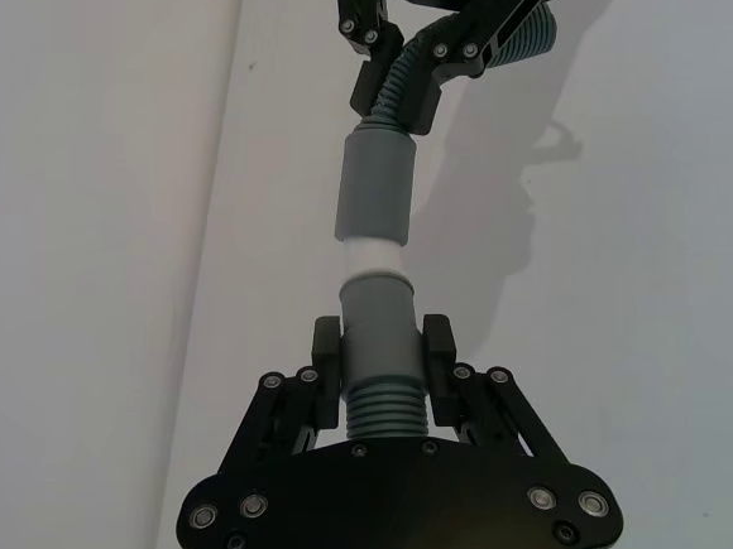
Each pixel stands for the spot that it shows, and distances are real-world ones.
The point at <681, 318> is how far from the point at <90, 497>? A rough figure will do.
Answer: 363 mm.
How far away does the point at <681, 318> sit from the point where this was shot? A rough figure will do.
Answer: 213 mm.
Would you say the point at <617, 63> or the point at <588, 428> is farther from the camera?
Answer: The point at <617, 63>.
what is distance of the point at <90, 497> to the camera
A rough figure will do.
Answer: 327 mm.
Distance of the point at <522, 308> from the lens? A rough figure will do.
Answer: 249 mm.
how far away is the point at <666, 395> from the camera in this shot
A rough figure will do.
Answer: 201 mm.
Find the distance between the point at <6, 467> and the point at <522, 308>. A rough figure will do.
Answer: 340 mm.
